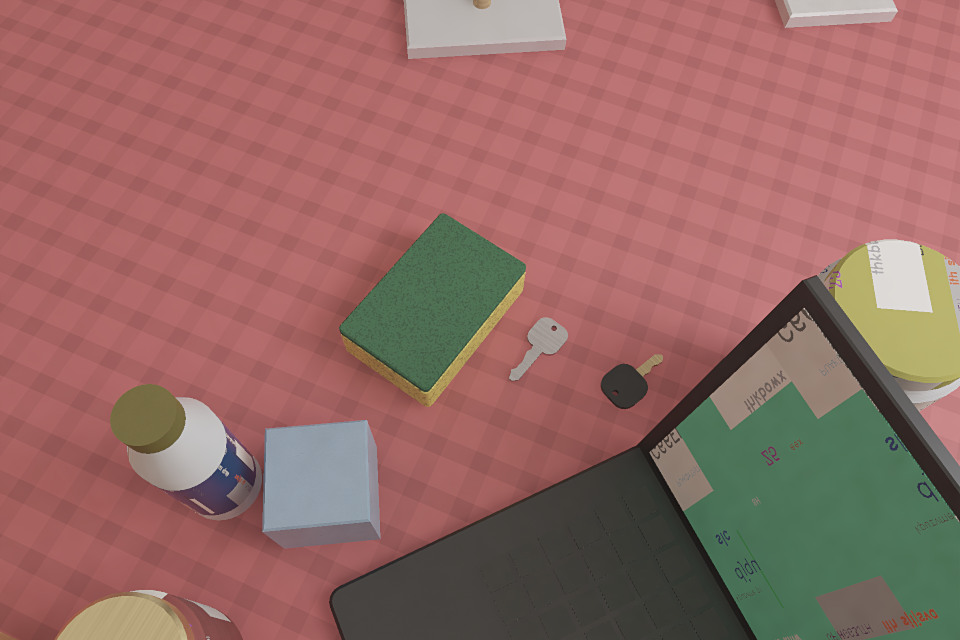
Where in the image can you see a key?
(541, 344)

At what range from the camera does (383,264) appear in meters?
0.538

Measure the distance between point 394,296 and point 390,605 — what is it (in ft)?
0.610

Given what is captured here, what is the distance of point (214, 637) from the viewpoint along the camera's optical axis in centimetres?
37.3

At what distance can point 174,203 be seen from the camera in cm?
55.7

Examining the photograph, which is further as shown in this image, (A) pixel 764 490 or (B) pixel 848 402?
(A) pixel 764 490

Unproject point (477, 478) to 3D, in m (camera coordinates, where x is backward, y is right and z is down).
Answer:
(-0.473, -0.002, 0.099)

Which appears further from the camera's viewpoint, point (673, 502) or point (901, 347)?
point (673, 502)

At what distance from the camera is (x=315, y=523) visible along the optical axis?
403 millimetres

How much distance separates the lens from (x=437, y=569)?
437 mm

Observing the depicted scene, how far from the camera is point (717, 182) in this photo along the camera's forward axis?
0.574 m

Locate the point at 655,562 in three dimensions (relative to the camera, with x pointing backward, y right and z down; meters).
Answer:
(-0.441, 0.102, 0.141)

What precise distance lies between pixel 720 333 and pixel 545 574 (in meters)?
0.204

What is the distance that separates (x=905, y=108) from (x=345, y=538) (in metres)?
0.540

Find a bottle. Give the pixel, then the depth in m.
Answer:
(186,451), 0.369 m

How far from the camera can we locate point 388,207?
0.559 metres

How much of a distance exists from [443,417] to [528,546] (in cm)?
9.8

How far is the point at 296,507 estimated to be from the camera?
407 millimetres
